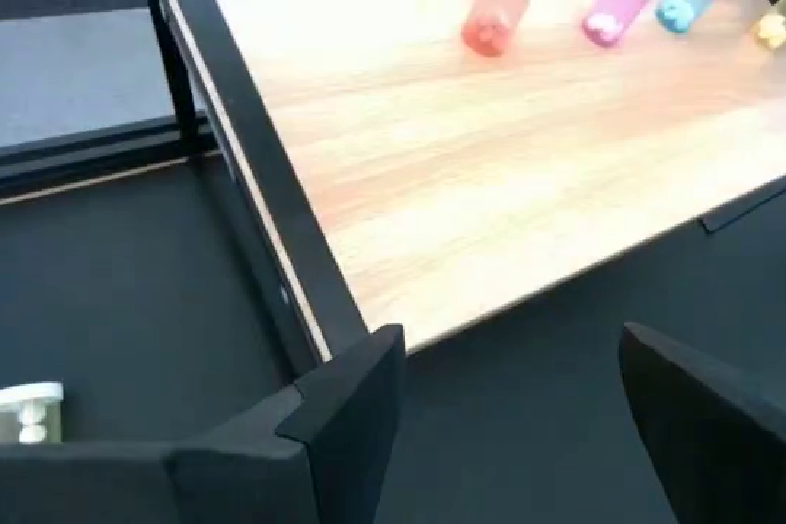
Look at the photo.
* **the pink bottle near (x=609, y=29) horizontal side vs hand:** right
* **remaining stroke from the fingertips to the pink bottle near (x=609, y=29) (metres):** 0.185
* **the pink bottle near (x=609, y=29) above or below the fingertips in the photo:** above
